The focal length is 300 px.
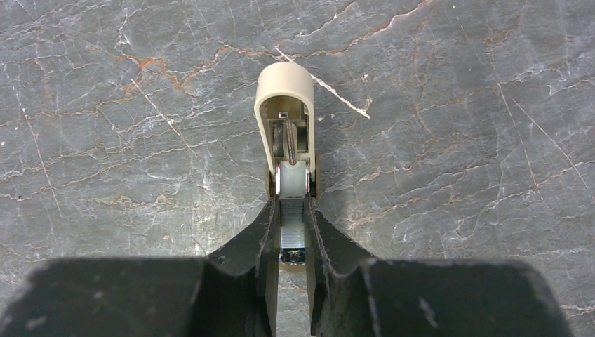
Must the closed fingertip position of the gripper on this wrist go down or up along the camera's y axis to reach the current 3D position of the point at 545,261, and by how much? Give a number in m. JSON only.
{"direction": "down", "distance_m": 0.034}

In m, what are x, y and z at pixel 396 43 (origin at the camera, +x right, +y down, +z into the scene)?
(0.058, -0.072, 0.173)

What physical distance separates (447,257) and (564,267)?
0.06m

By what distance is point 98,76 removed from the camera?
0.602ft

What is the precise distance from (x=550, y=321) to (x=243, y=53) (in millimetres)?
179

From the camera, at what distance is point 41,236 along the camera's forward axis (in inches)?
7.25

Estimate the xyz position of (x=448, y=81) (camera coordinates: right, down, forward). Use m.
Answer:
(0.087, -0.050, 0.171)

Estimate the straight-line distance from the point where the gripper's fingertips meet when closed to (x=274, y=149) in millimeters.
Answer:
30

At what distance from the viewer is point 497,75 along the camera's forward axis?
0.17 meters

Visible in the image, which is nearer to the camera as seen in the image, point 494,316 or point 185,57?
point 494,316

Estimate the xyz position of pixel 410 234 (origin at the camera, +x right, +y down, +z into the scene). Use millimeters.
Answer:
(65, 37, 171)

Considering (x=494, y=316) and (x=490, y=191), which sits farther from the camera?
(x=490, y=191)

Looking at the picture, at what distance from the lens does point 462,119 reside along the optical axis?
0.17 metres

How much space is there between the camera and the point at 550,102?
167mm

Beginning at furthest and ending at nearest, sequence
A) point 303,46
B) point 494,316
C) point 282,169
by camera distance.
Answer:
point 303,46
point 282,169
point 494,316

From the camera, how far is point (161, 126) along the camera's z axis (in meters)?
0.18

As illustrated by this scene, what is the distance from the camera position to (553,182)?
0.547 feet

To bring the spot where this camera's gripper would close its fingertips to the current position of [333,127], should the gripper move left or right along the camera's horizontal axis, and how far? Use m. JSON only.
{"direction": "right", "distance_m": 0.023}

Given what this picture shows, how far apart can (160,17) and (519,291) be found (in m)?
0.21

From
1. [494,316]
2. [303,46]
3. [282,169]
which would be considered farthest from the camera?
[303,46]

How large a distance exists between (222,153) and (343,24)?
0.10m

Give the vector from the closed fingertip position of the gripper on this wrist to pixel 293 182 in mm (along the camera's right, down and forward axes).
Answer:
(0, -10, 3)

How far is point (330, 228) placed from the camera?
0.10 meters

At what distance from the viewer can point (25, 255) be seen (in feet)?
0.60

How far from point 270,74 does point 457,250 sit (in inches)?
5.56

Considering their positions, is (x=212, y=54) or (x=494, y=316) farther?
(x=212, y=54)

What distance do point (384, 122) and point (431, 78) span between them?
0.04 m
